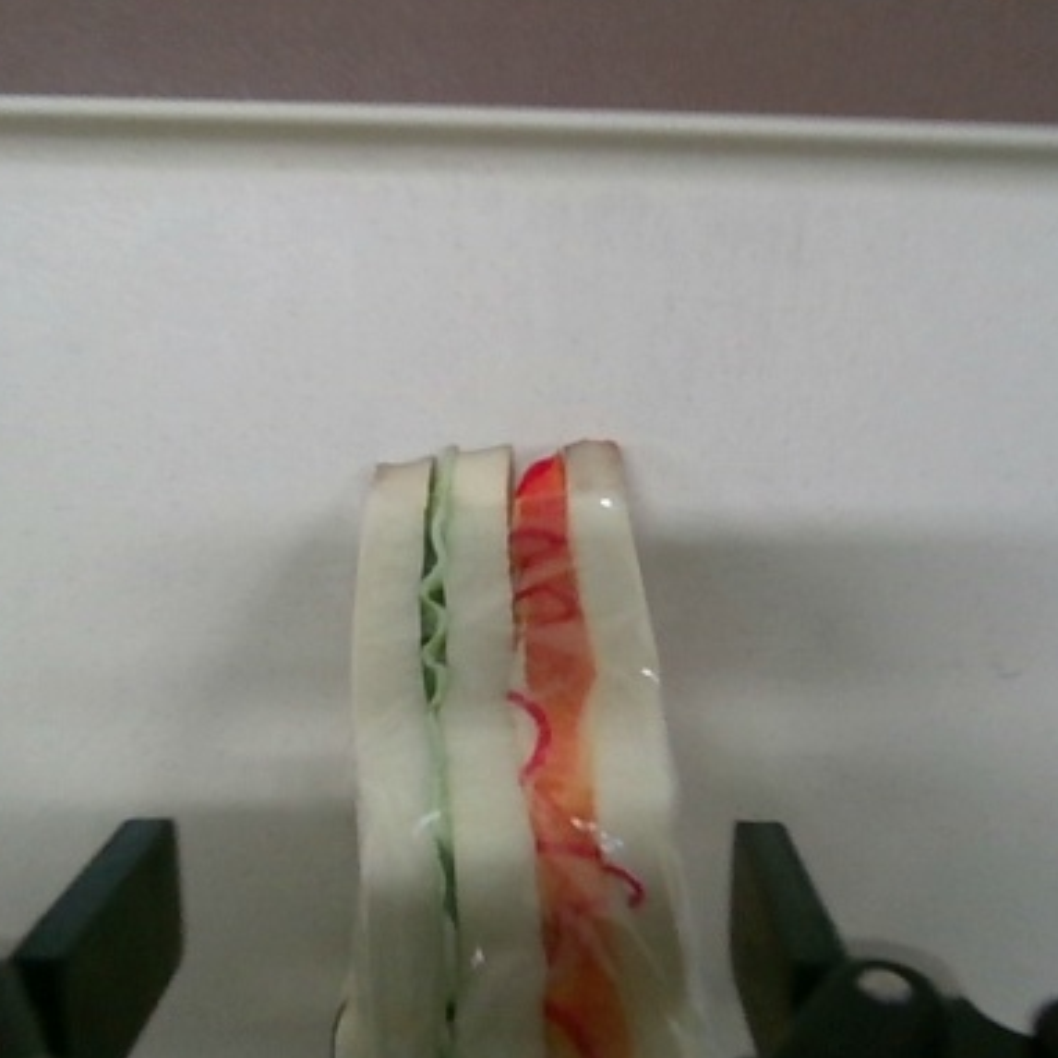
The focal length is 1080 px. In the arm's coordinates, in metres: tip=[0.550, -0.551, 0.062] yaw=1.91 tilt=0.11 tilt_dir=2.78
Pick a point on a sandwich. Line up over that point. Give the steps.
Sandwich: pixel (522, 771)
Going straight down, the gripper lands at: (462, 848)
Offset right in the picture ≈ 0.008 m
Offset up in the picture ≈ 0.012 m
Picture right, in the arm's axes = (cos(yaw), sin(yaw)) = (cos(1.91), sin(1.91)) = (-0.333, 0.943)
Picture up, in the arm's axes = (-sin(yaw), cos(yaw)) = (-0.943, -0.333)
Move = offset right × picture right + offset up × picture up = 0.008 × (-0.333, 0.943) + 0.012 × (-0.943, -0.333) = (-0.014, 0.004) m
New position = tip + move = (0.550, -0.551) + (-0.014, 0.004) = (0.536, -0.547) m
Distance to move = √((-0.014)² + 0.004²) = 0.015 m
Lined up before moving (within 0.02 m)? 0.015 < 0.02, so yes
